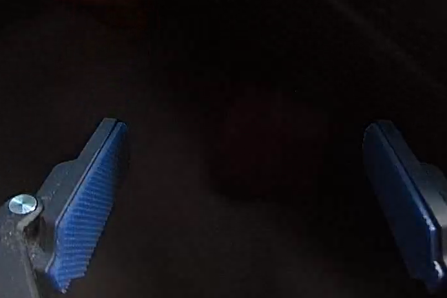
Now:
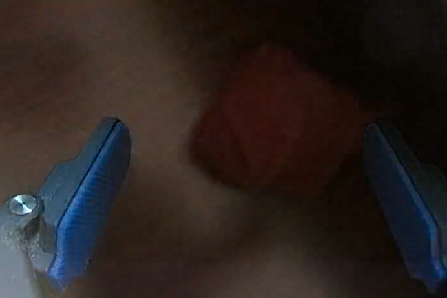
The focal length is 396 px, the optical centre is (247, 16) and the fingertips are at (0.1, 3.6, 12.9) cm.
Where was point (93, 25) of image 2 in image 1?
[114, 90]
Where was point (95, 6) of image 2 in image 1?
[114, 76]
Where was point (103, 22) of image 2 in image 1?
[122, 87]
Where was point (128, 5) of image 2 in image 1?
[138, 72]
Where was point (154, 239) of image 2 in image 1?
[166, 249]
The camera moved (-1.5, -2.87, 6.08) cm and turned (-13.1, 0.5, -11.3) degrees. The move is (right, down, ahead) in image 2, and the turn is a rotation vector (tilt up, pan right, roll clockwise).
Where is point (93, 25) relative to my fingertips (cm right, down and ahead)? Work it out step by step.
Match in image 1: (114, 90)
Lens distortion: small
With the camera's turn undone = (114, 90) rotated by (13.1, -0.5, 11.3) degrees = (108, -28)
Disparity in y = -28 - 25 = -53 px
Pixels from centre = -28 - 16 = -44 px
Depth = (focal length × move down - pixels from centre × move ahead) / disparity = (396 × (-2.87) - (-44) × 6.08) / (-53) = (-1136.52 - (-267.52)) / (-53) = -869 / (-53) = 16.4 cm
Right of the camera ≈ -6.8 cm
Down from the camera ≈ 0.4 cm
From the fingertips = (right, down, depth) - fingertips = (-6.8, 0.4, 16.4) - (0.1, 3.6, 12.9) = (-6.9, -3.2, 3.5) cm
Would the fingertips close on that exact spot? no
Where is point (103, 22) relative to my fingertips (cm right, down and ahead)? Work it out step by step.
Match in image 1: (122, 87)
Lens distortion: small
With the camera's turn undone = (122, 87) rotated by (13.1, -0.5, 11.3) degrees = (117, -30)
Disparity in y = -30 - 22 = -52 px
Pixels from centre = -30 - 16 = -46 px
Depth = (focal length × move down - pixels from centre × move ahead) / disparity = (396 × (-2.87) - (-46) × 6.08) / (-52) = (-1136.52 - (-279.68)) / (-52) = -856.84 / (-52) = 16.5 cm
Right of the camera ≈ -6.3 cm
Down from the camera ≈ 0.3 cm
From the fingertips = (right, down, depth) - fingertips = (-6.3, 0.3, 16.5) - (0.1, 3.6, 12.9) = (-6.4, -3.3, 3.6) cm
Would the fingertips close on that exact spot? no
